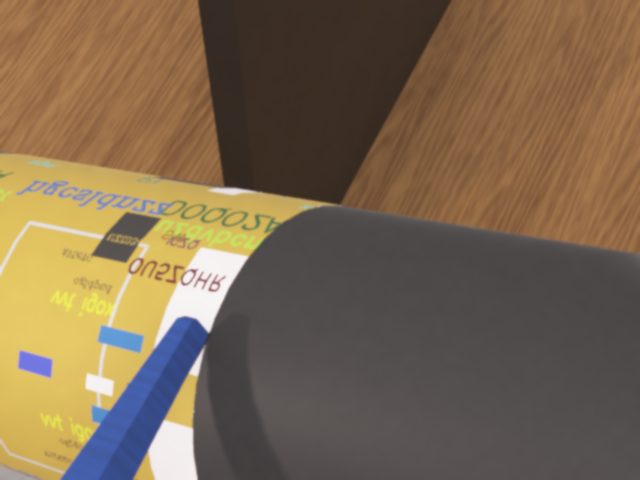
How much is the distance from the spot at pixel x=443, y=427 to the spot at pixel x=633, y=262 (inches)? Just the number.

2.2

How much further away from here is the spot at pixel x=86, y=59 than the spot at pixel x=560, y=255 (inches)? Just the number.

68.0

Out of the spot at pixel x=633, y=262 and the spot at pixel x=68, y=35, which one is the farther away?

spot at pixel x=68, y=35

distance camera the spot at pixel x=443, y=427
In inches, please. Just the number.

10.4

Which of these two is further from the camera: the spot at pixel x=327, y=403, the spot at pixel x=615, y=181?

spot at pixel x=615, y=181

